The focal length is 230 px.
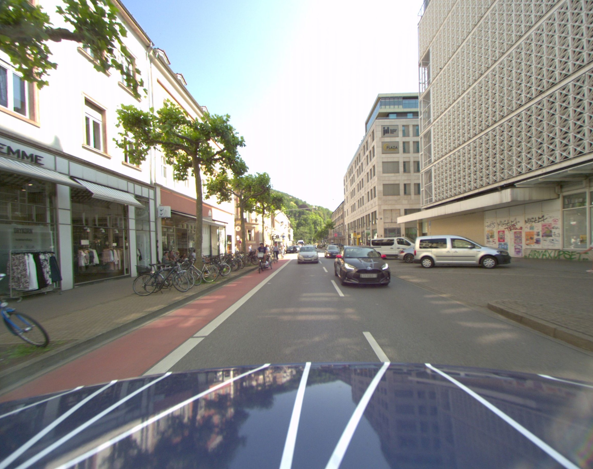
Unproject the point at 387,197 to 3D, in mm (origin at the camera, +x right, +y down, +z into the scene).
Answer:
(17779, -7103, 44374)

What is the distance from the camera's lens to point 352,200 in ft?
231

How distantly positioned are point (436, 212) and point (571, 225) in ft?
28.9

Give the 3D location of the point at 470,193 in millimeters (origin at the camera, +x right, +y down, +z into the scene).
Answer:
(14321, -3360, 18518)

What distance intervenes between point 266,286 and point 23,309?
23.8ft

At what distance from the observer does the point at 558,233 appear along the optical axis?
1247cm

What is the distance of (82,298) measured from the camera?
844cm

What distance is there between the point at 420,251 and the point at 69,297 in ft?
50.9

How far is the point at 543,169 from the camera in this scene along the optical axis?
12.5 meters

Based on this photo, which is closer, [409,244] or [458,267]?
[458,267]

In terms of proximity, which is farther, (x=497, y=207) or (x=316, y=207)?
(x=316, y=207)

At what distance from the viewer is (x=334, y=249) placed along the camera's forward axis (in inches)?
1042

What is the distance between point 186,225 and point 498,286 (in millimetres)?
21925

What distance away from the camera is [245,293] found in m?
8.55

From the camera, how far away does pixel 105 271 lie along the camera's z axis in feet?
46.9

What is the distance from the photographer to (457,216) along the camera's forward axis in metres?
21.5

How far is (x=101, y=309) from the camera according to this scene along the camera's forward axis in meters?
6.86

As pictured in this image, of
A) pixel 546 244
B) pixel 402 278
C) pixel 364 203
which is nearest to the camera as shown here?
pixel 402 278

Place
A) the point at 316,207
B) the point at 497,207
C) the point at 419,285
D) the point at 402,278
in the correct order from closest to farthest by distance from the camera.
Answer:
the point at 419,285
the point at 402,278
the point at 497,207
the point at 316,207

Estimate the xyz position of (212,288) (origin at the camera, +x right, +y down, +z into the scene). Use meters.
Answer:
(-3.25, 2.13, 9.23)

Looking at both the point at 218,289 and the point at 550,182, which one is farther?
the point at 550,182

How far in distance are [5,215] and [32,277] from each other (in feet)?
6.77

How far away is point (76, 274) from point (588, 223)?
24.2 meters
